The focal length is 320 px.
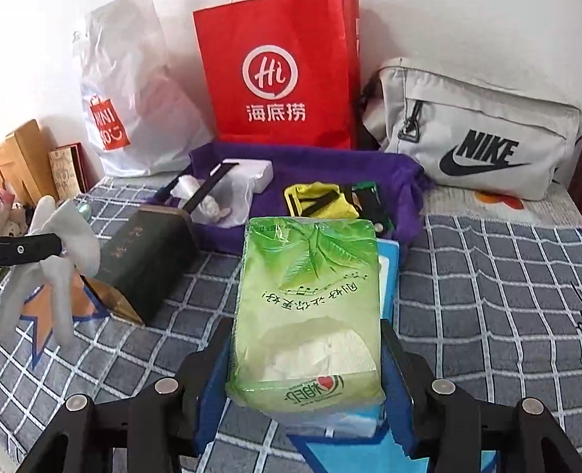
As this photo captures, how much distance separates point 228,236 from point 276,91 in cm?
24.1

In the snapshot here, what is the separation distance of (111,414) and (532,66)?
667 mm

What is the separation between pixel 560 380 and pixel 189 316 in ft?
1.217

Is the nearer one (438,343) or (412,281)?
(438,343)

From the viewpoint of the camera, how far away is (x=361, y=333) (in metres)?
0.097

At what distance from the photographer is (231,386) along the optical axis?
9.1cm

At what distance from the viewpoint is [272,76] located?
16.55 inches

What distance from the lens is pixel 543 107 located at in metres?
0.319

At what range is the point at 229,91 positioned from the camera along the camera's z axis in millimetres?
457

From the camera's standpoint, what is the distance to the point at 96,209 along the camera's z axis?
1.568 ft

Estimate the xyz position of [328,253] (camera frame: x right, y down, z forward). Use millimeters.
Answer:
(14, 6, 118)

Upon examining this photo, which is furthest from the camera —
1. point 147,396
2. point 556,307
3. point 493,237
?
point 493,237

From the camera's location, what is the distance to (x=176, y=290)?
1.077 feet

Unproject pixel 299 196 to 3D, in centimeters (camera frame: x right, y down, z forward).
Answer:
(1.1, -5.1, 40.1)

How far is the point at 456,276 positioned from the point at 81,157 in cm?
99.2

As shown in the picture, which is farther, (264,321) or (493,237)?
(493,237)

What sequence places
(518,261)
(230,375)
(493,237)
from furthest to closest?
(493,237) > (518,261) > (230,375)

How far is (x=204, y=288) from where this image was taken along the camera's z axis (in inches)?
12.86

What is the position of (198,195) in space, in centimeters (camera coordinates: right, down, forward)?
(-12.2, -5.4, 40.0)

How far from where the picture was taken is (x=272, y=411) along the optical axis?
9.1cm

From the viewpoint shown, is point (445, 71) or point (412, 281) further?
point (445, 71)

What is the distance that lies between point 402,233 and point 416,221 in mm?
31

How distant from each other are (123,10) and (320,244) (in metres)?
0.476
